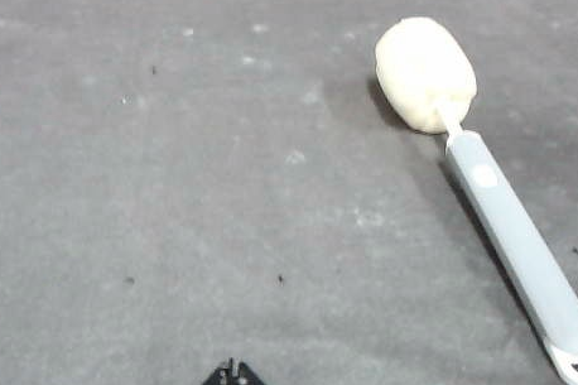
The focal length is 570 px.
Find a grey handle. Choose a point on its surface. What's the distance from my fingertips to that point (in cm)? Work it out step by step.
Where the fingertips would meet: pixel (232, 382), depth ≈ 13.3 cm
Grey handle: pixel (558, 316), depth ≈ 23.3 cm
Forward = object depth - fingertip depth = 23.3 - 13.3 = 10.0 cm
Right of the fingertips ≈ 13.1 cm
Down from the fingertips ≈ -0.7 cm
Total distance = √(forward² + right² + down²) = √(10.0² + 13.1² + (-0.7)²) = 16.5 cm
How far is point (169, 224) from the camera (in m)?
0.31
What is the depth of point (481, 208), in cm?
28.8
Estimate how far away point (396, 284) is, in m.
0.27
